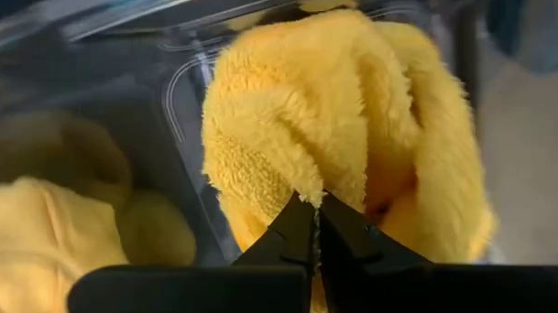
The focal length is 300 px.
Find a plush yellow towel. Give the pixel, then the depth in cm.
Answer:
(336,117), 9.7 cm

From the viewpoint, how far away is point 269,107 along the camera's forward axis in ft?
0.32

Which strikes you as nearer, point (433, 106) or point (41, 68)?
point (433, 106)

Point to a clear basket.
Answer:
(186, 90)

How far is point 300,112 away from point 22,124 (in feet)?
0.55

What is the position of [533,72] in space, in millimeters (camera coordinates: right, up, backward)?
(133, 44, -151)

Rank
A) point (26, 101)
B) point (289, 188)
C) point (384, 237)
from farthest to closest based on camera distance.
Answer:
point (26, 101) → point (289, 188) → point (384, 237)

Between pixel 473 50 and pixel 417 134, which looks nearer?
pixel 417 134

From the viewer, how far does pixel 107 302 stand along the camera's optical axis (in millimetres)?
35

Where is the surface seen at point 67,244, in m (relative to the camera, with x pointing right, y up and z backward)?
(-0.106, -0.044, -0.149)

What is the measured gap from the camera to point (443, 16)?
0.14 meters

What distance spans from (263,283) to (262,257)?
2.8 centimetres

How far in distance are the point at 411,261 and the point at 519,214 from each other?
17.9 cm

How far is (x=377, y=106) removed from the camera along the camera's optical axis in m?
0.10

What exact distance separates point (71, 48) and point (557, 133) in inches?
10.53

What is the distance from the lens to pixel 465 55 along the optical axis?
0.15 metres

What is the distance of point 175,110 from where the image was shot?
162mm

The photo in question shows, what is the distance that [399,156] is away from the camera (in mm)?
107

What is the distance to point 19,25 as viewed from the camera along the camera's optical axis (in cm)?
14.8
